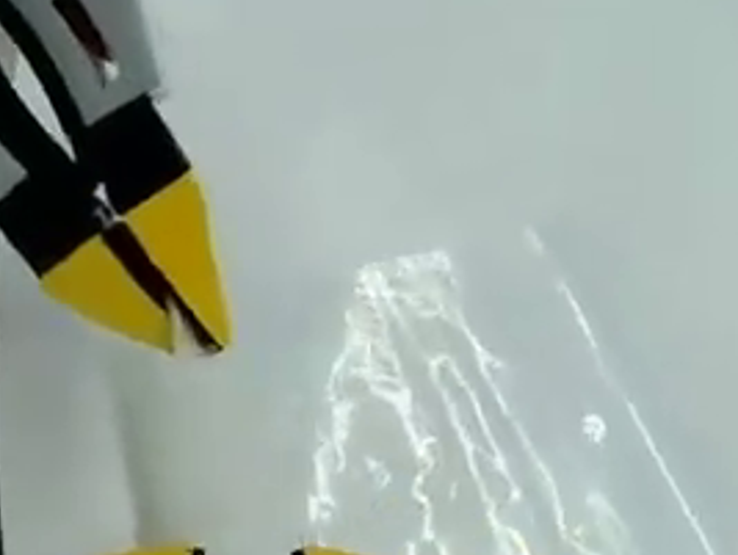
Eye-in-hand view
| the white table @ (684, 59) distance to camera | 424 millimetres |
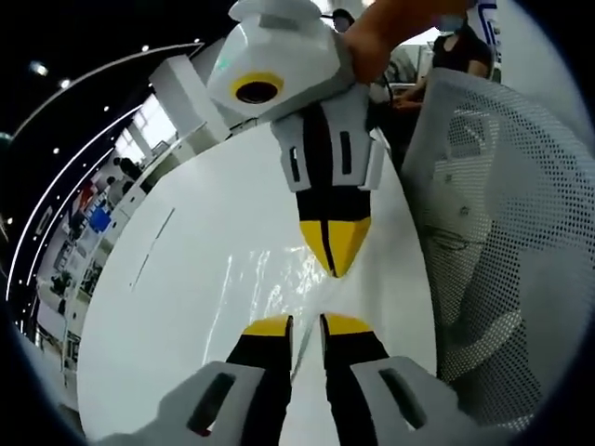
| the white bench @ (177, 279) distance to camera | 290 millimetres |
